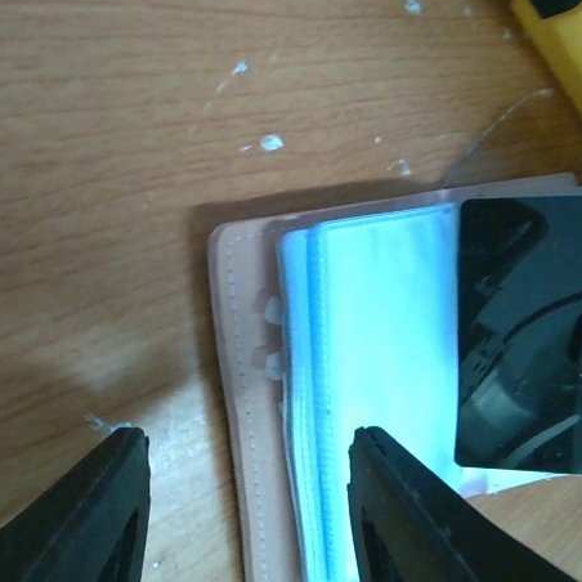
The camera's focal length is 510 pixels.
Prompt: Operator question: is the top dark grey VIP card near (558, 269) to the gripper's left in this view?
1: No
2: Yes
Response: 1

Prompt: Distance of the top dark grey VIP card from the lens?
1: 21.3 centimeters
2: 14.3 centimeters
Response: 2

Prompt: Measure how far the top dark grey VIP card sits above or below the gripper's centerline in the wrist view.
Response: Up by 1.3 centimeters

